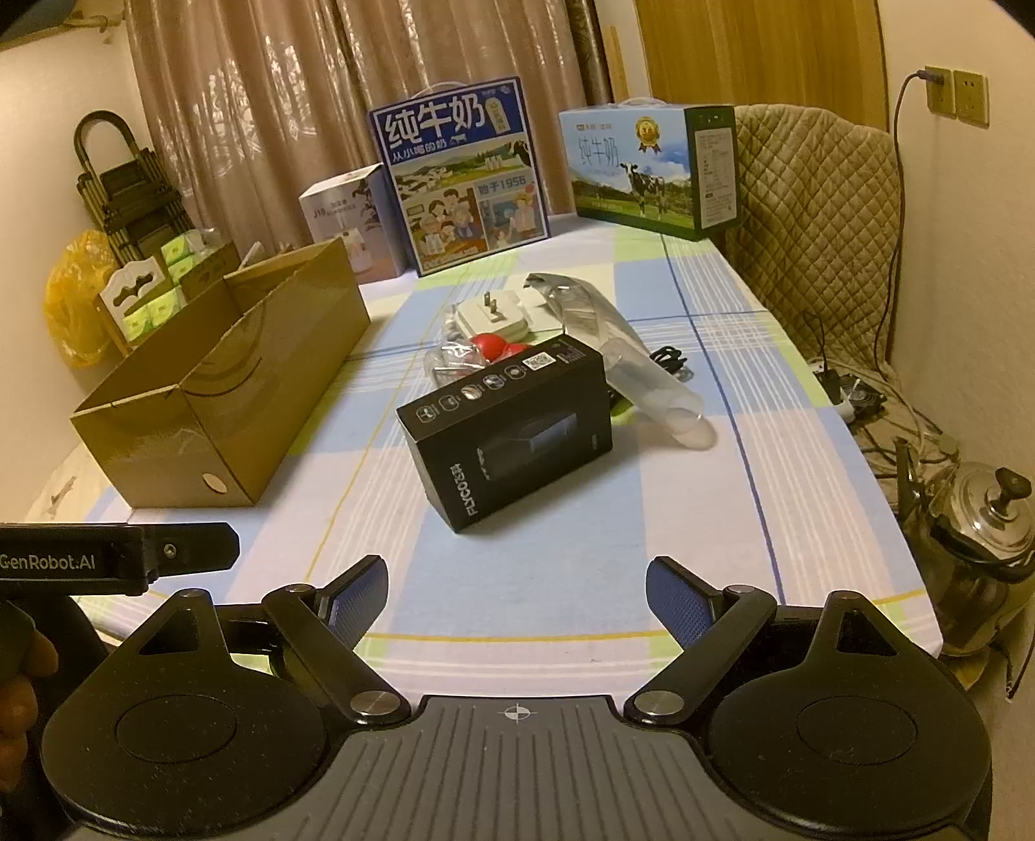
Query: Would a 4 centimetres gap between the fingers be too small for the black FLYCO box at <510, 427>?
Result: Yes
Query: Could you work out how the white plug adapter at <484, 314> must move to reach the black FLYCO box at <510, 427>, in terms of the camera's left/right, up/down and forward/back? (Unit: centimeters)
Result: Right 3 centimetres, down 12 centimetres and back 19 centimetres
